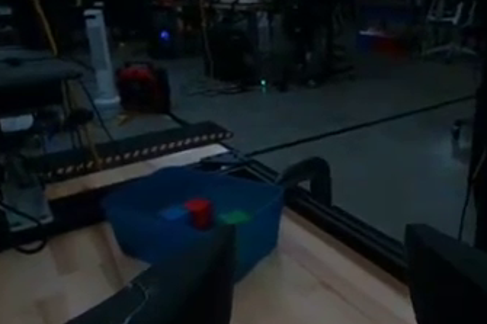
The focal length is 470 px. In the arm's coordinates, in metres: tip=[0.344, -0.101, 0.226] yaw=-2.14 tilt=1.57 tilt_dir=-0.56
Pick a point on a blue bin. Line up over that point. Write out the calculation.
Blue bin: pixel (153, 239)
Going straight down, the gripper lands: below the picture
Offset right in the picture ≈ -0.163 m
Offset up in the picture ≈ 0.355 m
Picture right, in the arm's axes = (cos(yaw), sin(yaw)) = (cos(-2.14), sin(-2.14)) = (-0.539, -0.842)
Picture up, in the arm's axes = (-sin(yaw), cos(yaw)) = (0.842, -0.539)
Move = offset right * picture right + offset up * picture up = -0.163 * (-0.539, -0.842) + 0.355 * (0.842, -0.539) = (0.387, -0.054) m
New position = tip + move = (0.344, -0.101) + (0.387, -0.054) = (0.731, -0.155) m
Distance to move = sqrt(0.387^2 + (-0.054)^2) = 0.391 m
Lined up before moving (within 0.02 m)? 0.391 >= 0.02, so no
